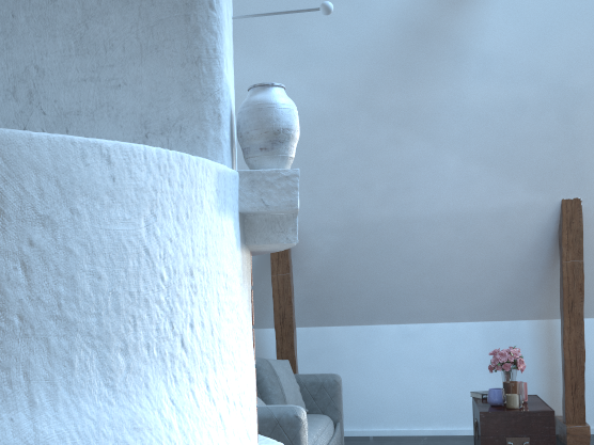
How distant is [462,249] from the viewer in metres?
7.60

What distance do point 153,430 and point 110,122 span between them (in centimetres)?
112

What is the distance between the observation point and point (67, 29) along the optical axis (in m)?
3.01

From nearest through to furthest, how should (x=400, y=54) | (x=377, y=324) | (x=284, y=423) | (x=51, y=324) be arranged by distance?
1. (x=51, y=324)
2. (x=284, y=423)
3. (x=400, y=54)
4. (x=377, y=324)

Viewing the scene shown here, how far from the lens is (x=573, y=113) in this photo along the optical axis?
683cm

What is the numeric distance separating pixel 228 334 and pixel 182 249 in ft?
1.17

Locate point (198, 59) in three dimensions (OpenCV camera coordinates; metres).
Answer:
(-0.31, -0.50, 2.96)

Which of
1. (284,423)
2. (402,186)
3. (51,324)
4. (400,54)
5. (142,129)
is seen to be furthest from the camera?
(402,186)

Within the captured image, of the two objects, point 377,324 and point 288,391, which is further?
point 377,324

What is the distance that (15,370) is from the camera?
80.0 inches

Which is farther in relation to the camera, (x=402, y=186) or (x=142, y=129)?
(x=402, y=186)

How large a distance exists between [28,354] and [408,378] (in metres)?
6.30

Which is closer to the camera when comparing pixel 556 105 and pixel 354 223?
pixel 556 105

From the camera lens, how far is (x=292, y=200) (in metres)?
2.95

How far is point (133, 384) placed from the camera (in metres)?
2.26

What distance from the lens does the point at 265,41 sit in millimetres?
6665

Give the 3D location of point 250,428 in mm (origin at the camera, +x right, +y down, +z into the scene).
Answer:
(-140, 622, 2824)

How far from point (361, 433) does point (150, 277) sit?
19.8ft

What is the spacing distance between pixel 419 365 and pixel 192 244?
19.0 feet

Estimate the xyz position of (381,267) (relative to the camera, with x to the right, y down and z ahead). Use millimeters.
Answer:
(687, 368, 7770)

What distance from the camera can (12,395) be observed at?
2.01 meters

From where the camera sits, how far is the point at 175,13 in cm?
298

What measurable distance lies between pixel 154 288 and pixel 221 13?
3.41 ft
